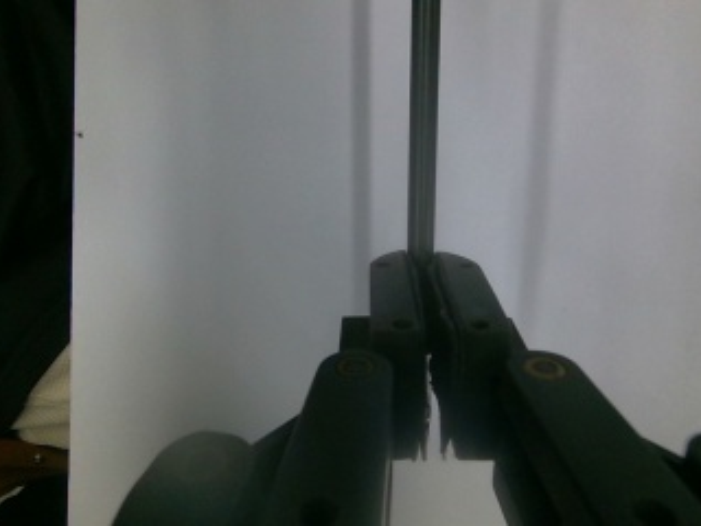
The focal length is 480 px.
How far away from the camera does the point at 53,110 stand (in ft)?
0.79

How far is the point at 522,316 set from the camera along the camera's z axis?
166 millimetres

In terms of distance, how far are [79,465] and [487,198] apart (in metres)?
0.19

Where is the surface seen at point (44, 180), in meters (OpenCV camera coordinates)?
(-0.146, -0.039, 0.235)

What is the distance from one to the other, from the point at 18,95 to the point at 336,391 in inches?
9.80

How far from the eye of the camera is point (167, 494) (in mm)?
51

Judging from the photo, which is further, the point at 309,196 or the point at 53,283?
the point at 53,283

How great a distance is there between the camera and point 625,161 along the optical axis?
155 millimetres

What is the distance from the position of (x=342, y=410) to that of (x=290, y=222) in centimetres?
11.8

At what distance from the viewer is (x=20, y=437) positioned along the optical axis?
292mm

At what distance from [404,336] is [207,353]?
126 mm

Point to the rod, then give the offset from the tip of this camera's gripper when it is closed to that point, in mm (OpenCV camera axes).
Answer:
(421,132), offset (-2, -32, -20)

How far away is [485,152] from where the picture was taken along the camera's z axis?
16.0 centimetres

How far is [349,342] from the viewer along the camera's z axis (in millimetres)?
81

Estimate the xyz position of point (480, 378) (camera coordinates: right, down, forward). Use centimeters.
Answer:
(2.0, 1.7, 7.0)

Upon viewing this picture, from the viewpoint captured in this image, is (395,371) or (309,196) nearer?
(395,371)

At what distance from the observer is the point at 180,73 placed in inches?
6.61

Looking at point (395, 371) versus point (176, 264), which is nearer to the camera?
point (395, 371)
